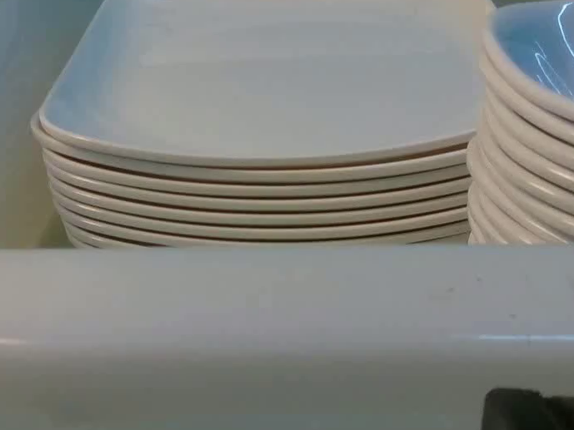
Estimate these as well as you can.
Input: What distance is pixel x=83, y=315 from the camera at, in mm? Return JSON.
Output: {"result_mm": 140}
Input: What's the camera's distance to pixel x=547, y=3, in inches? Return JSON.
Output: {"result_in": 10.2}
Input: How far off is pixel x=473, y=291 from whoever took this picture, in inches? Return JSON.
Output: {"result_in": 5.4}
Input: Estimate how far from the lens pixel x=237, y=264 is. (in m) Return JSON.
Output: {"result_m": 0.149}
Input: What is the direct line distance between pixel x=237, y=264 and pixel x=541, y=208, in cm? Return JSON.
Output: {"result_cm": 10.5}
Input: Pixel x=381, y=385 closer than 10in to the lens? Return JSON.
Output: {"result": true}
